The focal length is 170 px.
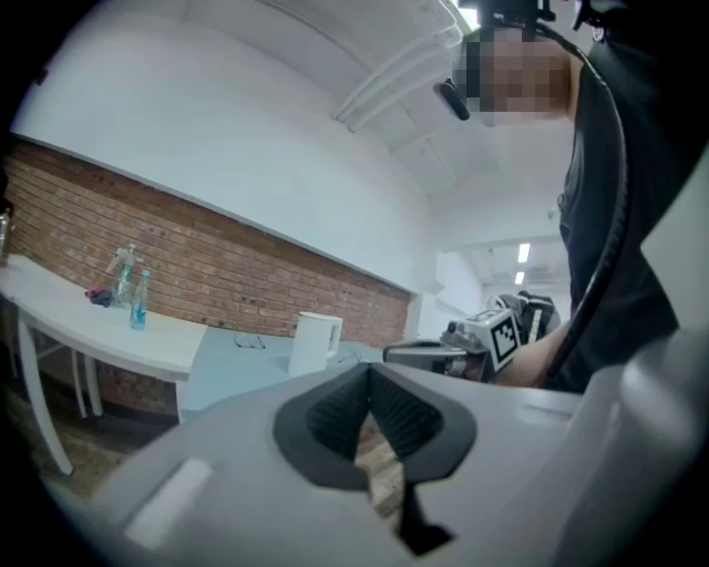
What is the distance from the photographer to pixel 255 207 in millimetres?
852

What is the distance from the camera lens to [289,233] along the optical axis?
39.55 inches

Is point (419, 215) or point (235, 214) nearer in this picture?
point (235, 214)

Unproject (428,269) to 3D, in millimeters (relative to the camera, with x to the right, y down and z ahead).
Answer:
(910, -133, 2089)

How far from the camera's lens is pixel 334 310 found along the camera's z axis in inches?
53.55

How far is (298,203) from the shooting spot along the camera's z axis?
1.039 metres

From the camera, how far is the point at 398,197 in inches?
72.18

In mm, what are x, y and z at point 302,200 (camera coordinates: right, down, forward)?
(-379, -543, 1061)

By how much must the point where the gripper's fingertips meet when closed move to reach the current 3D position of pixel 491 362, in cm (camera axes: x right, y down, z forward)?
(16.1, 5.2, 5.8)

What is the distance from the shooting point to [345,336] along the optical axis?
1429 millimetres

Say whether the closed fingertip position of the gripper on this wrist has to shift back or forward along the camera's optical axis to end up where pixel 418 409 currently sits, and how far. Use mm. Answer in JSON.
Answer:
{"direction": "back", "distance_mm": 53}

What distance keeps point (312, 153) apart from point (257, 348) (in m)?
1.370

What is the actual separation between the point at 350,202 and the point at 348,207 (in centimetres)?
6.3

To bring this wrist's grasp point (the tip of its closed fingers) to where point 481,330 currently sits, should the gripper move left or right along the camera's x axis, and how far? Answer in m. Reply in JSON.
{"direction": "right", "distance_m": 0.151}

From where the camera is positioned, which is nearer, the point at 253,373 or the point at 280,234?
the point at 253,373

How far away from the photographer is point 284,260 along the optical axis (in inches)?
43.12

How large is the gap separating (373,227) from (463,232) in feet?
4.129

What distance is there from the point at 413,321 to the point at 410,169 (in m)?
2.054

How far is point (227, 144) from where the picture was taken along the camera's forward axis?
2.255 feet

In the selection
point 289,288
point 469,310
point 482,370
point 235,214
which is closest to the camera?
point 482,370

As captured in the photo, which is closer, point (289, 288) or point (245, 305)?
point (245, 305)

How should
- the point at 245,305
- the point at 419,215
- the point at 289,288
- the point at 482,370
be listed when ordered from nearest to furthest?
the point at 482,370 → the point at 245,305 → the point at 289,288 → the point at 419,215

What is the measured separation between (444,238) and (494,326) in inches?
87.36

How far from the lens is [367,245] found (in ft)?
4.811

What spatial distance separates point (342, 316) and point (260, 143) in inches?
56.76

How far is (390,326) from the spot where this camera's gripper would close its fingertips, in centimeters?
187.2

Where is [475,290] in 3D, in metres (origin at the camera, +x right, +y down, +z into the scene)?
(3.530, 0.328, 4.443)
